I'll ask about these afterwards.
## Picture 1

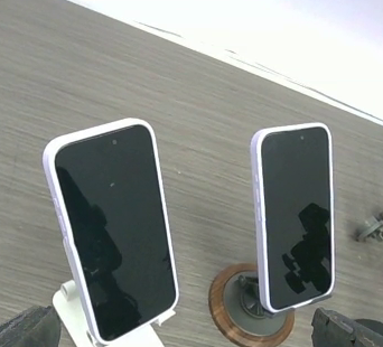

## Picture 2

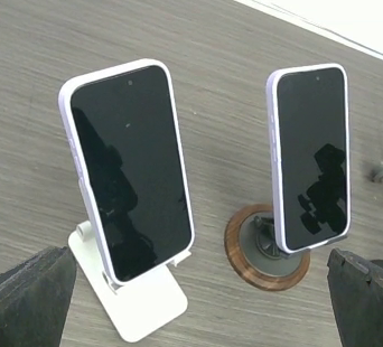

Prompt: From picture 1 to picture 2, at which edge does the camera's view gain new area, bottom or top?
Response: bottom

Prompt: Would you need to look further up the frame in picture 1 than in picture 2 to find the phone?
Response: no

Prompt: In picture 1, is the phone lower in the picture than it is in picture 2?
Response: yes

